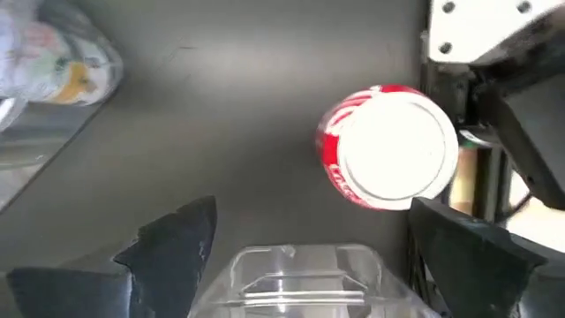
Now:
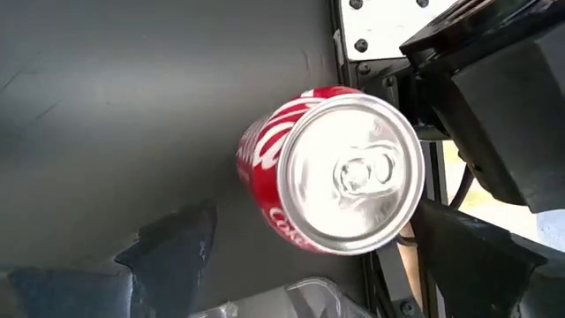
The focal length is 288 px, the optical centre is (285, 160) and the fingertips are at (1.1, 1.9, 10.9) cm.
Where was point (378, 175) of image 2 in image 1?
[420, 164]
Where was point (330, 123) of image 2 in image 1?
[388, 115]
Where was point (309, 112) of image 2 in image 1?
[371, 104]
